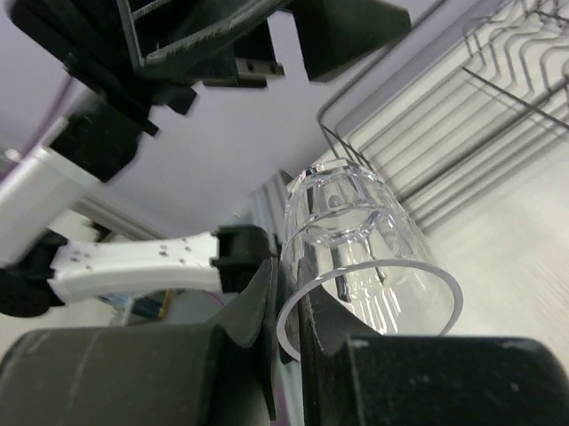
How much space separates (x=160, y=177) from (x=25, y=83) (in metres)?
0.249

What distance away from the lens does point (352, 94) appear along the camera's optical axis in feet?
2.106

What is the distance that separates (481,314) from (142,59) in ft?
1.184

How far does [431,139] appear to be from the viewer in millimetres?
509

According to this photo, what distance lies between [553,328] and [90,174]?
42.7cm

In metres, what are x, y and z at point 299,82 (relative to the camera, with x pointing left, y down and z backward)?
(-0.013, -0.239, -0.609)

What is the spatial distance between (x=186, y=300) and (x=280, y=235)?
262 millimetres

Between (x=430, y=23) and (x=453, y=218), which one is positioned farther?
(x=430, y=23)

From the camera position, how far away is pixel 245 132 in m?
0.656

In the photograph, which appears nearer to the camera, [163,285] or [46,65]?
[163,285]

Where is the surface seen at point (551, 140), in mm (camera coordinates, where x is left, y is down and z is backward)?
(-292, -87, -387)

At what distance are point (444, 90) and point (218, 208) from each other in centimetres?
48.8

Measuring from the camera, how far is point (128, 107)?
27.8 centimetres

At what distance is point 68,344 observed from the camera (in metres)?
0.034

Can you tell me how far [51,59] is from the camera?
51.5 centimetres

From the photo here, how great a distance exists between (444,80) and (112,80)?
491 mm

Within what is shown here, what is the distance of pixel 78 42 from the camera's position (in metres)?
0.241

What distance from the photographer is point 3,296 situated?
391 mm

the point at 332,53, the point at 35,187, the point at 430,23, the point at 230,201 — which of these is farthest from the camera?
the point at 230,201

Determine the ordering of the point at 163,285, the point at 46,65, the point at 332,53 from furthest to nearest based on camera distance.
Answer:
the point at 46,65 > the point at 163,285 > the point at 332,53

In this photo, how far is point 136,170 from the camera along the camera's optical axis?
2.175ft

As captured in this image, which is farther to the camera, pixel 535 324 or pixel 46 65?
pixel 46 65

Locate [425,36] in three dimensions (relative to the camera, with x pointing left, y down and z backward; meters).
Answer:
(-0.231, -0.314, -0.597)
